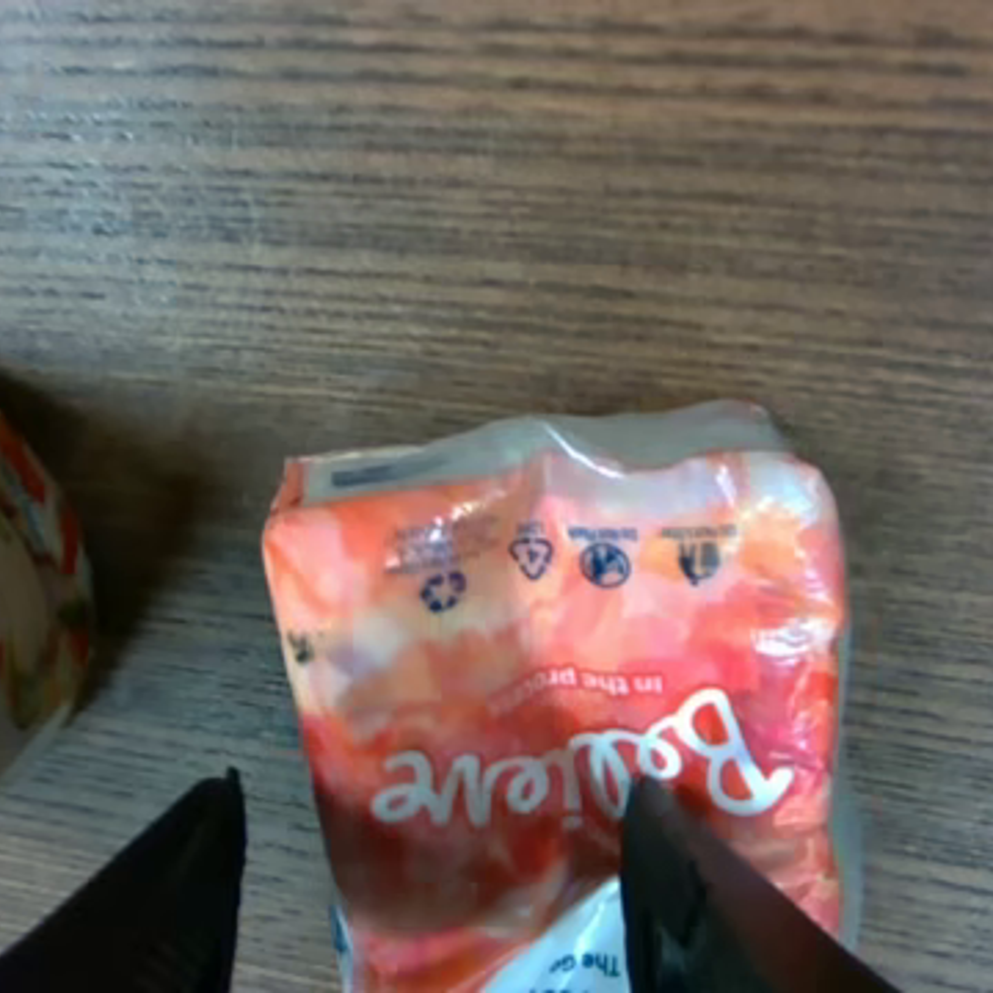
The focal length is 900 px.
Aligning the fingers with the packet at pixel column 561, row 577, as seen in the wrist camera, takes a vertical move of 2.8 centimetres up.
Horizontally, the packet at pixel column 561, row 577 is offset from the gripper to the right.
